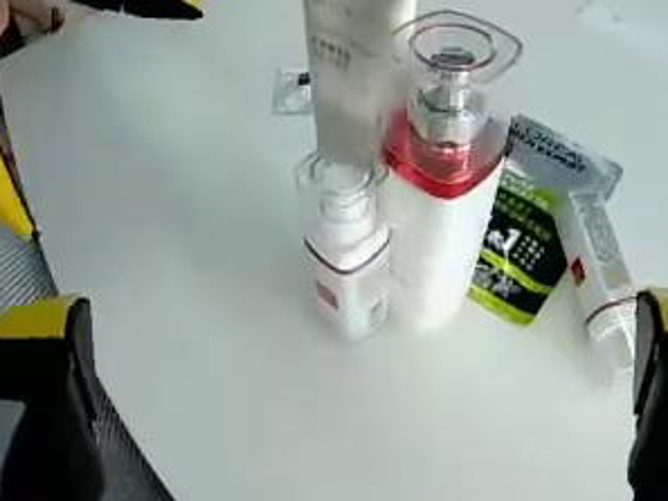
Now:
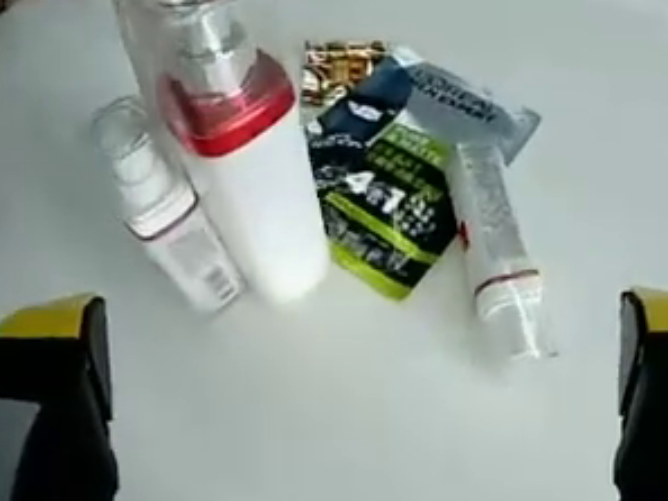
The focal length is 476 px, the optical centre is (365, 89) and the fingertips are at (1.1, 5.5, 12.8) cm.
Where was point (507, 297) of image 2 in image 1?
[615, 321]
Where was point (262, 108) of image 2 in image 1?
[488, 159]
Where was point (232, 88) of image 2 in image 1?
[465, 140]
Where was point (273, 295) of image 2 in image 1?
[418, 323]
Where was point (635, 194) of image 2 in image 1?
out of view
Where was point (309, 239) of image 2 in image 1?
[470, 272]
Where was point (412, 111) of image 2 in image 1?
[517, 159]
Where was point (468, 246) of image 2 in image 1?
[583, 277]
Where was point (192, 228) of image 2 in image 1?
[380, 263]
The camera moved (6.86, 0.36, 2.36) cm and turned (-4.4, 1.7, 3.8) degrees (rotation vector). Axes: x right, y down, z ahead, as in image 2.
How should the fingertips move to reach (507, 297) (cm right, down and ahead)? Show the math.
In image 1: (615, 321)
Lens distortion: too large to triangulate
Depth by eye ≈ 18.1 cm
Right of the camera ≈ 6.0 cm
Down from the camera ≈ 8.8 cm
Offset = (right, down, depth) − fingertips = (6.0, 8.8, 18.1) − (1.1, 5.5, 12.8) = (4.9, 3.3, 5.3) cm
Would the fingertips close on that exact spot? no
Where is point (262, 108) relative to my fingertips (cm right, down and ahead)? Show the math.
In image 1: (488, 159)
Lens distortion: small
Without the rotation = (488, 159) rotated by (4.4, -1.7, -3.8) degrees = (475, 114)
Disparity in x = 475 − 262 = 213 px
Pixels from centre = 475 − 365 = 110 px
Depth = (focal length × move right − pixels from centre × move ahead) / disparity = (476 × 6.86 − 110 × 2.36) / 213 = (3265.36 − 259.6) / 213 = 3005.76 / 213 = 14.1 cm
Right of the camera = (x − centre x) × depth / focal length = (262 − 365) × 14.1 / 476 = -3.1 cm
Down from the camera = (y − centre y) × depth / focal length = (108 − 89) × 14.1 / 476 = 0.6 cm
Offset = (right, down, depth) − fingertips = (-3.1, 0.6, 14.1) − (1.1, 5.5, 12.8) = (-4.2, -4.9, 1.3) cm
Would the fingertips close on that exact spot? no
